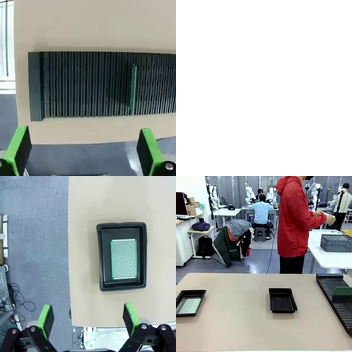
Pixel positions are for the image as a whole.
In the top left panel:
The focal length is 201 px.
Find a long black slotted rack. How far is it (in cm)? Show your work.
Position in the image: (86, 84)
Edge pixels: (113, 52), (116, 116)
Span in the image = √((116 − 113)² + (116 − 52)²) = 64 px
Physical span ≈ 17.7 cm
Depth = focal length × physical span ÷ span in the image = 201 × 17.7 ÷ 64 = 55.6 cm
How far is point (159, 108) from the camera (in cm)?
55.8
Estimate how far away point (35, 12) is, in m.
0.499
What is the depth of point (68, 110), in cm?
53.1
